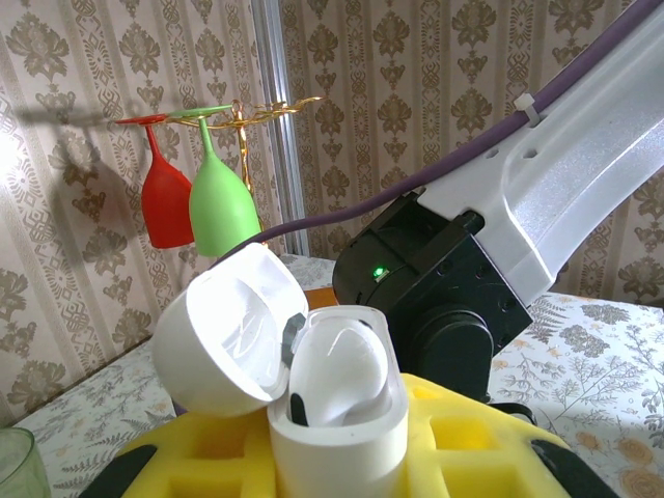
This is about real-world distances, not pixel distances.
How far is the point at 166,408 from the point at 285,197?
0.54m

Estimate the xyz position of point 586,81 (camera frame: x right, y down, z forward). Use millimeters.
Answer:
(109, -73, 174)

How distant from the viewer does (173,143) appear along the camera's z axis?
675 millimetres

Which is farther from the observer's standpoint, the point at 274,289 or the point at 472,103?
the point at 472,103

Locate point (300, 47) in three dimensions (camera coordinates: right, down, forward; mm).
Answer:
(-70, -405, 803)

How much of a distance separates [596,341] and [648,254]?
0.666 ft

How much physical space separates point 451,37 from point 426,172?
0.57 m

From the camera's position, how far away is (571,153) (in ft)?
0.55

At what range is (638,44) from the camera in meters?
0.17

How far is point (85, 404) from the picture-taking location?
1.710 feet

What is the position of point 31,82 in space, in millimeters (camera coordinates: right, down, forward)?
(-375, -206, 493)

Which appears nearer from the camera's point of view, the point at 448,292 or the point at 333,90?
the point at 448,292

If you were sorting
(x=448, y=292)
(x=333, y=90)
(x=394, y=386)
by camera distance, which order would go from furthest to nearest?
(x=333, y=90) → (x=448, y=292) → (x=394, y=386)

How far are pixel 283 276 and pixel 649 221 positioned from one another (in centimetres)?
72.4

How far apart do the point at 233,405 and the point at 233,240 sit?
0.43 meters

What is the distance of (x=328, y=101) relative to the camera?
32.11 inches

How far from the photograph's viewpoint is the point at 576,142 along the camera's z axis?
0.17 metres

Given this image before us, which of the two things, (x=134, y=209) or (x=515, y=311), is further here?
(x=134, y=209)

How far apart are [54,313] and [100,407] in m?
0.14

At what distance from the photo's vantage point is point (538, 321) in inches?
23.59

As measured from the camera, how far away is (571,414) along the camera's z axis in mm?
434

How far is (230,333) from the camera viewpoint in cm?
6.6

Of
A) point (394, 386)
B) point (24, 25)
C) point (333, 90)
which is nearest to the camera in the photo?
point (394, 386)
